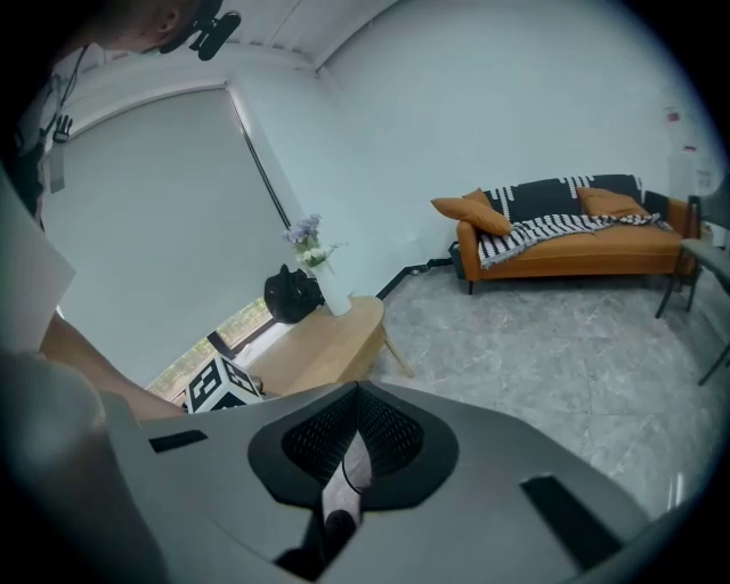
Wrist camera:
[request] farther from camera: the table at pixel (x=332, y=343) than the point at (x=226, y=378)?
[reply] Yes
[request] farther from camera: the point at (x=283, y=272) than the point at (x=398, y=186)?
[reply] No
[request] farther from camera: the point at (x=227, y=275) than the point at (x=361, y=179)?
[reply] No
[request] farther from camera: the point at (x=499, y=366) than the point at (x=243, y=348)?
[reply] No
